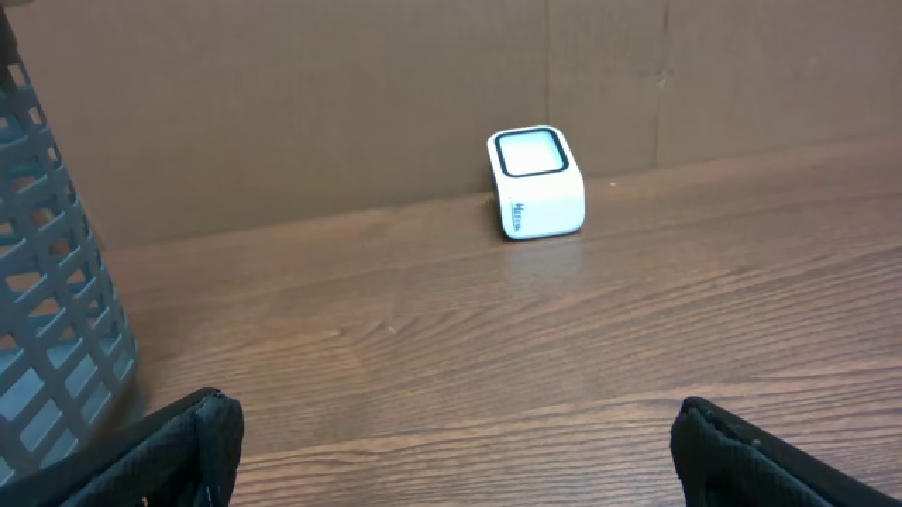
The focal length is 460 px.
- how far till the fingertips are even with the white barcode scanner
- 0.381 m.
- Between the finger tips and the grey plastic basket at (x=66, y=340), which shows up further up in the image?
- The grey plastic basket at (x=66, y=340).
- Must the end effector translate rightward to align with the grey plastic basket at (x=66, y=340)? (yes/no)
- No.
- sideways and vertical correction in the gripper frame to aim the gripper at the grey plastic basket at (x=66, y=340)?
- 0.224 m to the left and 0.088 m down.
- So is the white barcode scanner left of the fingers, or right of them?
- Right.
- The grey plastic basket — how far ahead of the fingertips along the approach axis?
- 0.143 m.
